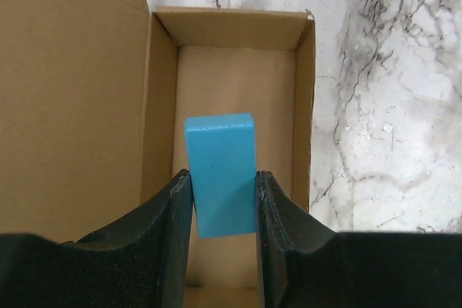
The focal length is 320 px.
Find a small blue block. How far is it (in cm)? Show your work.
Location: (220, 142)
Edges: (192, 178), (255, 173)
Size in pixels = sqrt((255 - 192)^2 + (178 - 173)^2) = 63 px
True size ≈ 2.7 cm
Depth = focal length * true size / size in pixels = 320 * 2.7 / 63 = 13.7 cm
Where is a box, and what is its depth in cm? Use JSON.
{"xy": [91, 82], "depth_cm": 15.4}
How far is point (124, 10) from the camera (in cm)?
16.8
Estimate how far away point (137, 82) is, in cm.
17.6
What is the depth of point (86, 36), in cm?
15.2
